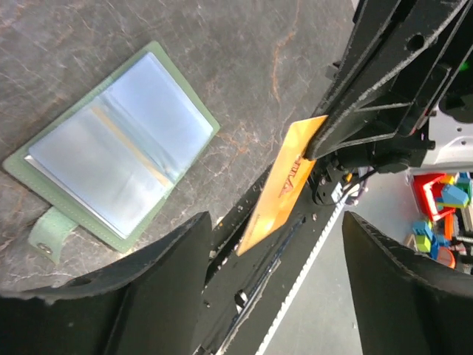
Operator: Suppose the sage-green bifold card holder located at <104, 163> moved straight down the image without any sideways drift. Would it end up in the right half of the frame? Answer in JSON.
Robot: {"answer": "no"}
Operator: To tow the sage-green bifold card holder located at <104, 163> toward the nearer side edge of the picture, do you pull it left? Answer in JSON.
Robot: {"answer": "yes"}
